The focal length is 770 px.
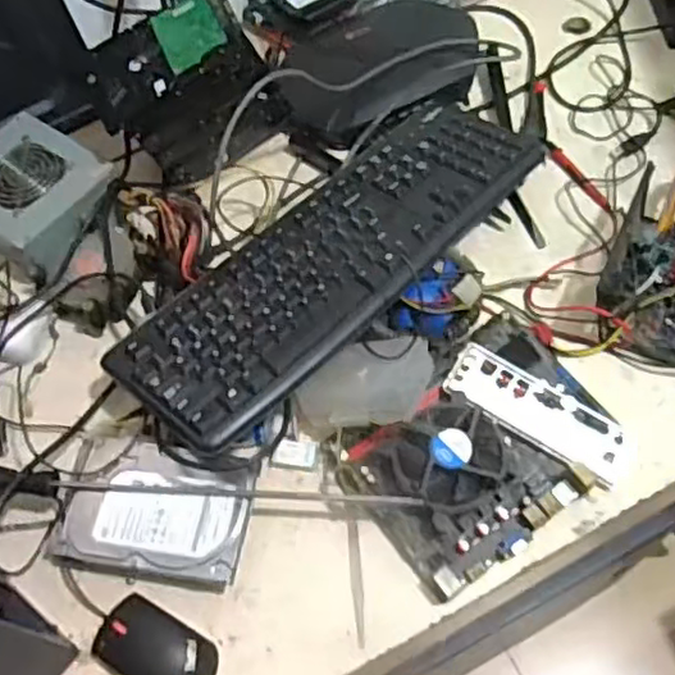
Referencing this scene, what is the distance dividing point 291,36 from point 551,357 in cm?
45.8

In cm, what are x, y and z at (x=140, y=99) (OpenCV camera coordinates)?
(-18.0, -21.7, 71.6)

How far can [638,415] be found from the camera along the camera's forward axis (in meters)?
0.658

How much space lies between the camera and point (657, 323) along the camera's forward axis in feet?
2.230

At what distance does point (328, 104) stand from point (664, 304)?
38.1 cm

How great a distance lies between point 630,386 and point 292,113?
1.409 feet

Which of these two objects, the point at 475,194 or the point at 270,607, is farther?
the point at 475,194

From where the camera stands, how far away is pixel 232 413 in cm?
59.8

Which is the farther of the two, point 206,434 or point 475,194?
point 475,194

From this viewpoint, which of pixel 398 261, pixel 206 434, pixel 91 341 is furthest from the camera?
pixel 91 341

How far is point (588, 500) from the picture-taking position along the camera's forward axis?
2.047 ft

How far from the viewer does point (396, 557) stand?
0.619 meters

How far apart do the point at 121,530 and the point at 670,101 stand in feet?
2.208

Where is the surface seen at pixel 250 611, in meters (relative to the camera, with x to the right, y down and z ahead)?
(-0.070, 0.220, 0.615)

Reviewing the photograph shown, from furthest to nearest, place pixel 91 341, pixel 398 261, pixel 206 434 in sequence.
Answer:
pixel 91 341, pixel 398 261, pixel 206 434

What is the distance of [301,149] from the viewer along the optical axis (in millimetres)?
822

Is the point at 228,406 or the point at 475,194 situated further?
the point at 475,194

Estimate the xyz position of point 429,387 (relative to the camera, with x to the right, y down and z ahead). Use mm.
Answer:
(80, 43, 664)

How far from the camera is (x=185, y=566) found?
0.598 metres

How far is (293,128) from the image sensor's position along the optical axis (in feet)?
2.673

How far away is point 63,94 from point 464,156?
1.419 ft

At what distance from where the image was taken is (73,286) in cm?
71.9

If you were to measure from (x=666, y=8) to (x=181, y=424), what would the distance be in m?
0.688
